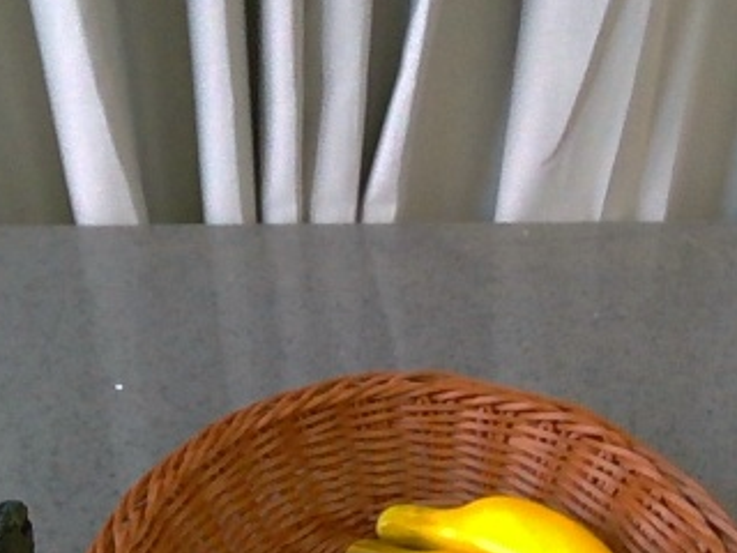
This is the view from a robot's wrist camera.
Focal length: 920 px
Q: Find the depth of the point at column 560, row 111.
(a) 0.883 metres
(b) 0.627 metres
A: (b) 0.627 metres
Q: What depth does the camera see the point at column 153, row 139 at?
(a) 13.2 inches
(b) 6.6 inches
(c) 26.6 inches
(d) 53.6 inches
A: (c) 26.6 inches
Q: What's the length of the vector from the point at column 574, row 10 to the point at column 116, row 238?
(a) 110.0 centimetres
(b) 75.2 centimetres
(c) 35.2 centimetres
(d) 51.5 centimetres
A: (c) 35.2 centimetres
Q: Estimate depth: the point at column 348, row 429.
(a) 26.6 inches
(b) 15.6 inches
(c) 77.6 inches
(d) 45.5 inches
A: (b) 15.6 inches
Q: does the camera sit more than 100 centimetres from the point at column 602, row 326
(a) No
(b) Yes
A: (a) No
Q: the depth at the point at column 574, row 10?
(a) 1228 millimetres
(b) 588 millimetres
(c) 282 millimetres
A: (b) 588 millimetres
